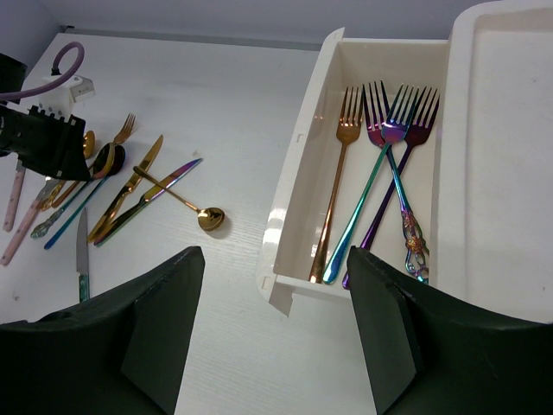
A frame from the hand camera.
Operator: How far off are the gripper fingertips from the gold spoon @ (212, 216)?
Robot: Around 36.1 cm.
